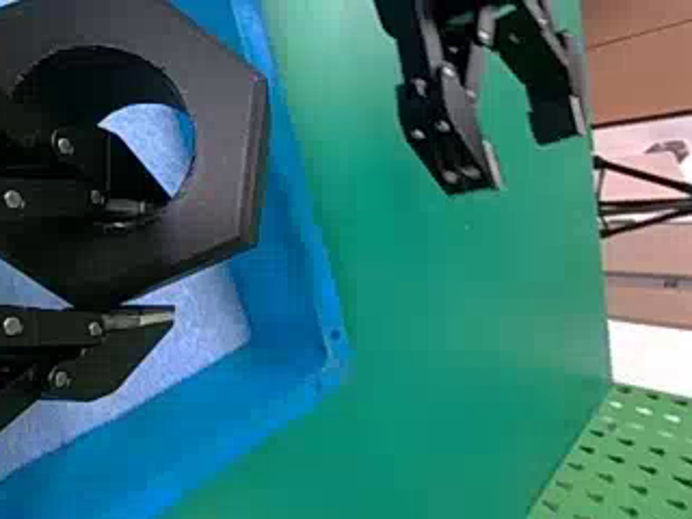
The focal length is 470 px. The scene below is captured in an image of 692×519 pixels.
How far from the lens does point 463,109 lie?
18.5cm

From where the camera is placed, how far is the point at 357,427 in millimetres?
454

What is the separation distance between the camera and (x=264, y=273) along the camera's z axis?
0.32m

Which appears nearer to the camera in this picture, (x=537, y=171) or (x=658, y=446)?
(x=537, y=171)

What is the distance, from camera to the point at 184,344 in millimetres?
325

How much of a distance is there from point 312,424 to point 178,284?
18.2 centimetres

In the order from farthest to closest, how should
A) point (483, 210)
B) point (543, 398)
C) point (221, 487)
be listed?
point (543, 398) → point (483, 210) → point (221, 487)

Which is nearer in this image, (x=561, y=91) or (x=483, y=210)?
(x=561, y=91)

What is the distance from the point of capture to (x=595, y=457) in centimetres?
79.7

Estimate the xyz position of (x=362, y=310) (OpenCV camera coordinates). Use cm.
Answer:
(1.6, 4.9, 44.8)

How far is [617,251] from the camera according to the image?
1833 millimetres

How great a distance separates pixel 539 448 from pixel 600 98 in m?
2.04

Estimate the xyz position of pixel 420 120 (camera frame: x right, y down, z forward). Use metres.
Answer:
(0.031, -0.057, 0.190)

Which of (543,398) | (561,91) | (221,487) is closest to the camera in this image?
(561,91)

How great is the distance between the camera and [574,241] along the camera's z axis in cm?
78.5

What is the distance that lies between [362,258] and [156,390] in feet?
0.70

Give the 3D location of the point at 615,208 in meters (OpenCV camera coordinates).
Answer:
(0.667, -0.126, 1.128)

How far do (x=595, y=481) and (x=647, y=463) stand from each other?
9.7 centimetres

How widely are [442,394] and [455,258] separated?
0.16 meters

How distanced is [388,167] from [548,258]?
385 mm

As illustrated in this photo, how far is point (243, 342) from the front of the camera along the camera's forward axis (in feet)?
1.17

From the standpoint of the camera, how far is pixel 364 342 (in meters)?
0.45

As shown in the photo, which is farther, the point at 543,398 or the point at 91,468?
the point at 543,398
